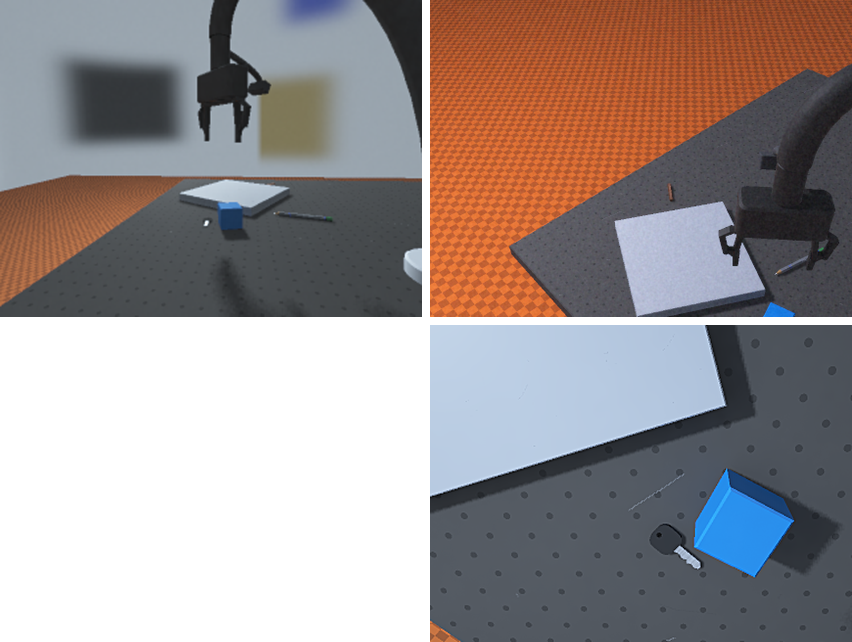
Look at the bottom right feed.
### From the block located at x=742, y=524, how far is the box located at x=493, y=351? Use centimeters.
17.2 cm

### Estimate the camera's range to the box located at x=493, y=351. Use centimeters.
26.4 cm

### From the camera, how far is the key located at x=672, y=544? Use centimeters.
30.2 cm

